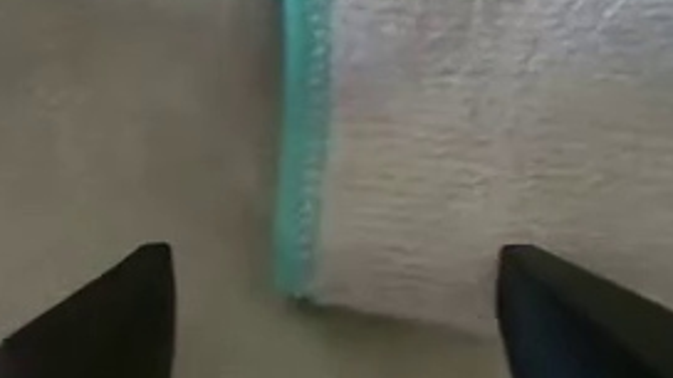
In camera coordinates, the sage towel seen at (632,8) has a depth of 0.10m.
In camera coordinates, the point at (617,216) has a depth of 0.11m.
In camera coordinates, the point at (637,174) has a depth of 0.11m.
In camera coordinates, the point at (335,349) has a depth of 0.14m.
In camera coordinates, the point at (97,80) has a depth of 0.12m.
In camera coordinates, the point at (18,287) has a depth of 0.12m.
